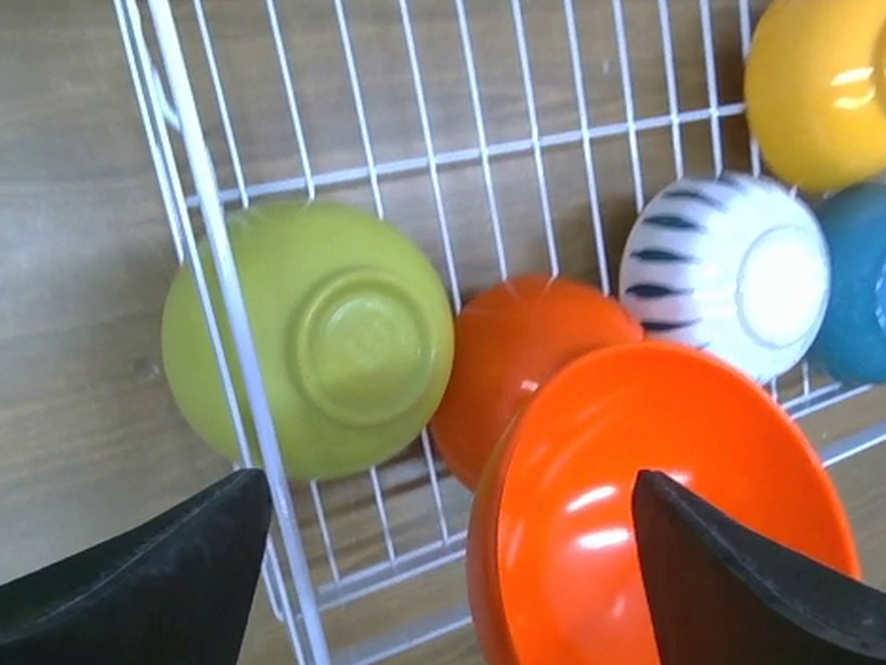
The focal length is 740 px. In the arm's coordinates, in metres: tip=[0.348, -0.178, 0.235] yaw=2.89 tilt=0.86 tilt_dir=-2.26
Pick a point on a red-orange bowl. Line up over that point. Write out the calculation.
Red-orange bowl: at (612, 404)
Where the gripper would land: (318, 412)
Offset right in the picture ≈ 0.057 m
Offset up in the picture ≈ 0.010 m
Picture right, in the arm's axes = (cos(yaw), sin(yaw)) = (cos(2.89), sin(2.89)) = (-0.969, 0.249)
Picture up, in the arm's axes = (-sin(yaw), cos(yaw)) = (-0.249, -0.969)
Move = offset right × picture right + offset up × picture up = 0.057 × (-0.969, 0.249) + 0.010 × (-0.249, -0.969) = (-0.058, 0.005) m
Goal = tip + move = (0.348, -0.178) + (-0.058, 0.005) = (0.290, -0.173) m
Length of the move = √((-0.058)² + 0.005²) = 0.058 m
Lined up before the move (within 0.02 m)? 0.058 ≥ 0.02, so no
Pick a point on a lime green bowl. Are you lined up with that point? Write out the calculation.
Lime green bowl: at (347, 304)
Where the gripper would land: (318, 412)
Offset right in the picture ≈ 0.010 m
Offset up in the picture ≈ 0.036 m
Picture right, in the arm's axes = (cos(yaw), sin(yaw)) = (cos(2.89), sin(2.89)) = (-0.969, 0.249)
Picture up, in the arm's axes = (-sin(yaw), cos(yaw)) = (-0.249, -0.969)
Move = offset right × picture right + offset up × picture up = 0.010 × (-0.969, 0.249) + 0.036 × (-0.249, -0.969) = (-0.019, -0.032) m
Goal = tip + move = (0.348, -0.178) + (-0.019, -0.032) = (0.329, -0.210) m
Length of the move = √((-0.019)² + (-0.032)²) = 0.037 m
Lined up (within 0.02 m)? 0.037 ≥ 0.02, so no
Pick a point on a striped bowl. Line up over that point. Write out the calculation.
Striped bowl: at (726, 256)
Where the gripper would land: (318, 412)
Offset right in the picture ≈ 0.187 m
Offset up in the picture ≈ 0.055 m
Picture right, in the arm's axes = (cos(yaw), sin(yaw)) = (cos(2.89), sin(2.89)) = (-0.969, 0.249)
Picture up, in the arm's axes = (-sin(yaw), cos(yaw)) = (-0.249, -0.969)
Move = offset right × picture right + offset up × picture up = 0.187 × (-0.969, 0.249) + 0.055 × (-0.249, -0.969) = (-0.195, -0.007) m
Goal = tip + move = (0.348, -0.178) + (-0.195, -0.007) = (0.153, -0.185) m
Length of the move = √((-0.195)² + (-0.007)²) = 0.195 m
Lined up before the move (within 0.02 m)? 0.195 ≥ 0.02, so no
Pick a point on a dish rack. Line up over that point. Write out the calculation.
Dish rack: at (489, 86)
Where the gripper would land: (318, 412)
Offset right in the picture ≈ 0.115 m
Offset up in the picture ≈ 0.142 m
Picture right, in the arm's axes = (cos(yaw), sin(yaw)) = (cos(2.89), sin(2.89)) = (-0.969, 0.249)
Picture up, in the arm's axes = (-sin(yaw), cos(yaw)) = (-0.249, -0.969)
Move = offset right × picture right + offset up × picture up = 0.115 × (-0.969, 0.249) + 0.142 × (-0.249, -0.969) = (-0.147, -0.109) m
Goal = tip + move = (0.348, -0.178) + (-0.147, -0.109) = (0.201, -0.287) m
Length of the move = √((-0.147)² + (-0.109)²) = 0.183 m
Lined up before the move (within 0.02 m)? 0.183 ≥ 0.02, so no
